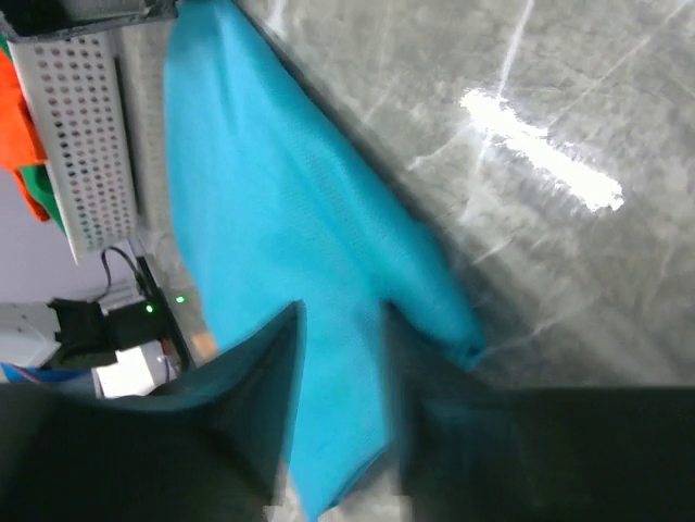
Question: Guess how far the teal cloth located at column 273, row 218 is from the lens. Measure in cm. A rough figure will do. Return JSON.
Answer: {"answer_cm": 19}

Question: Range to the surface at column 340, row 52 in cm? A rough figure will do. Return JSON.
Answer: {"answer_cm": 15}

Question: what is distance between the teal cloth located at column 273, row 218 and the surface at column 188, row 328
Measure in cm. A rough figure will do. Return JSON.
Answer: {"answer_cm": 38}

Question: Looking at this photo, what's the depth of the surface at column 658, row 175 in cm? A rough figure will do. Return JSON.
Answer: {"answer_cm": 8}

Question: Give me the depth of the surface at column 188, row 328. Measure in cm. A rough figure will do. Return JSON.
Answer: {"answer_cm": 51}

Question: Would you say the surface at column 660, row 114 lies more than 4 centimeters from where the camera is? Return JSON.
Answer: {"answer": true}

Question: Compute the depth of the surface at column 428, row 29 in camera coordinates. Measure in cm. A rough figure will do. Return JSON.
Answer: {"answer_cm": 11}

